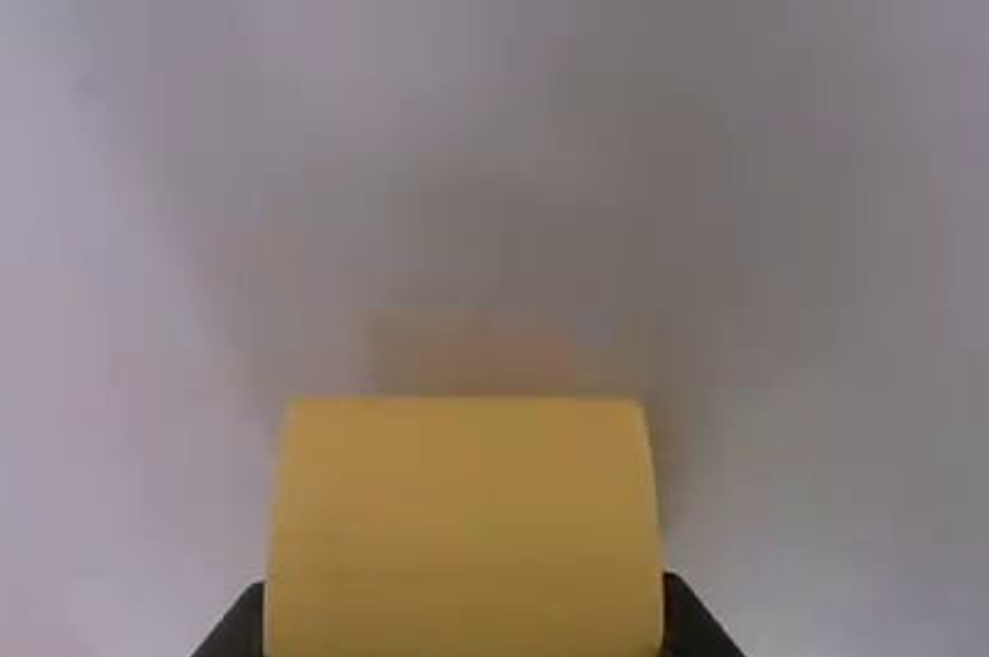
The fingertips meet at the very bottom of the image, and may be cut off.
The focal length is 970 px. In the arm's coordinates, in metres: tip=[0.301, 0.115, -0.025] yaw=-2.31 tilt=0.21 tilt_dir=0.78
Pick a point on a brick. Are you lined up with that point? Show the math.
Brick: pixel (465, 540)
Going straight down, the gripper lands at: (468, 633)
Error right in the picture ≈ 0.002 m
Error up in the picture ≈ 0.020 m
Picture right, in the arm's axes = (cos(yaw), sin(yaw)) = (cos(-2.31), sin(-2.31)) = (-0.674, -0.739)
Picture up, in the arm's axes = (-sin(yaw), cos(yaw)) = (0.739, -0.674)
Move = error right · picture right + error up · picture up = 0.002 · (-0.674, -0.739) + 0.020 · (0.739, -0.674) = (0.013, -0.015) m
Target = tip + move = (0.301, 0.115) + (0.013, -0.015) = (0.314, 0.100) m
Distance to move = √(0.013² + (-0.015)²) = 0.01985 m
Lined up (within 0.02 m)? 0.01985 < 0.02, so yes
